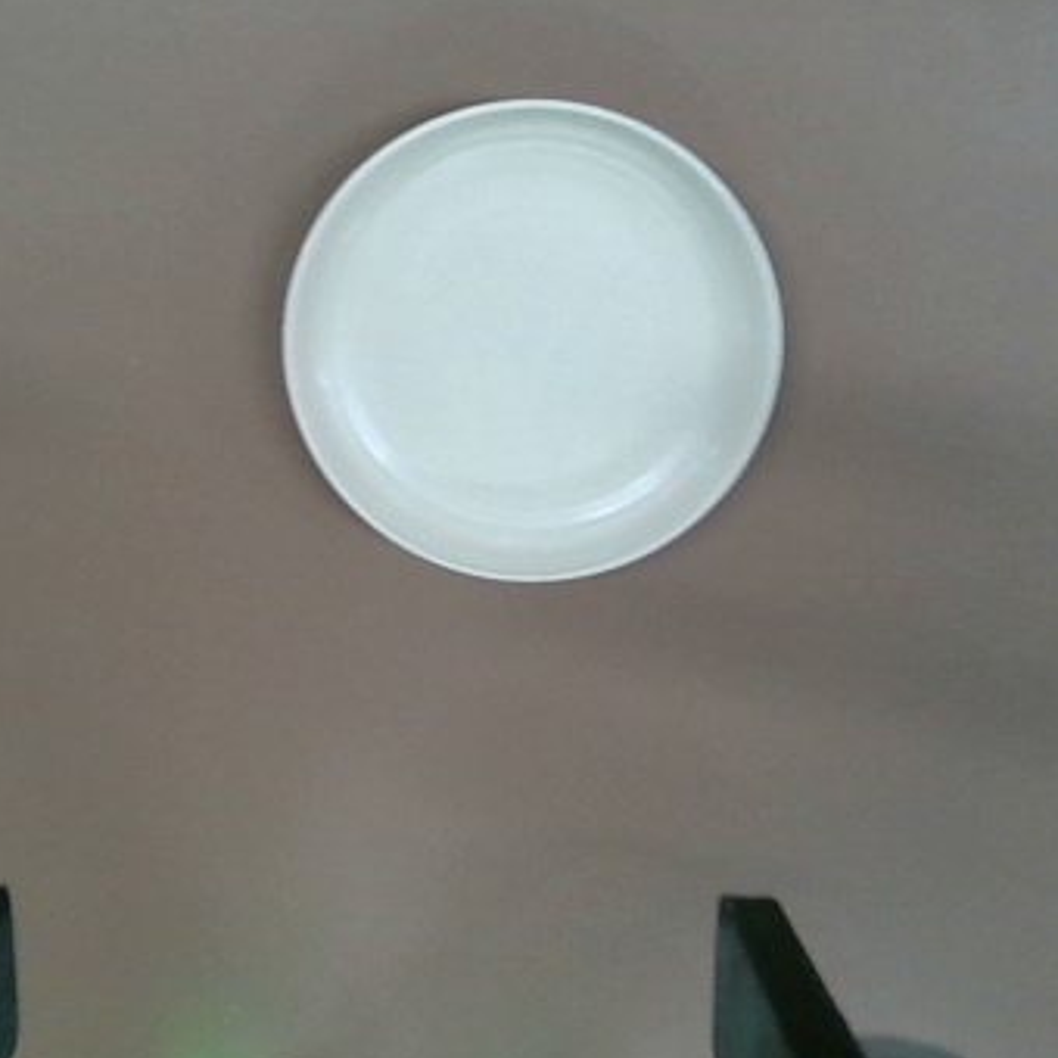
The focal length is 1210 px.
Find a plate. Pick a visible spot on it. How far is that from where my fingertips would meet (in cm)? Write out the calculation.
Where the fingertips would meet: at (376, 922), depth: about 16.4 cm
Plate: at (533, 309), depth: about 49.6 cm
Forward = object depth - fingertip depth = 49.6 - 16.4 = 33.2 cm
Right of the fingertips: about 4.3 cm
Down from the fingertips: about -13.2 cm
Total distance = sqrt(forward^2 + right^2 + down^2) = sqrt(33.2^2 + 4.3^2 + (-13.2)^2) = 36.0 cm
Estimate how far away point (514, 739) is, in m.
0.572
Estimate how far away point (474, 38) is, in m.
0.466
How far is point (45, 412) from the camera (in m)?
0.531
